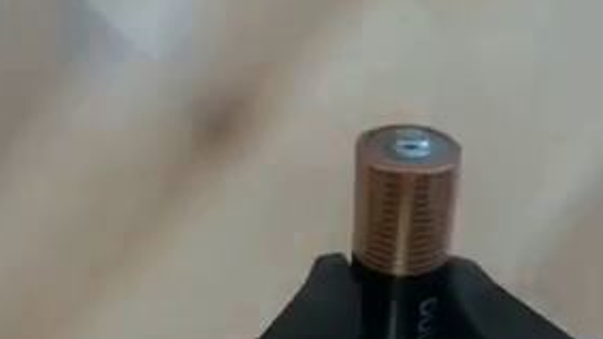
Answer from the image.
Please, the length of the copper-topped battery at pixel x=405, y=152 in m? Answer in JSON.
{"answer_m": 0.021}
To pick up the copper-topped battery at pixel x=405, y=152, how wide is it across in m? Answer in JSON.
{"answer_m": 0.013}
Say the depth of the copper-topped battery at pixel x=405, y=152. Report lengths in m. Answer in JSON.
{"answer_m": 0.092}
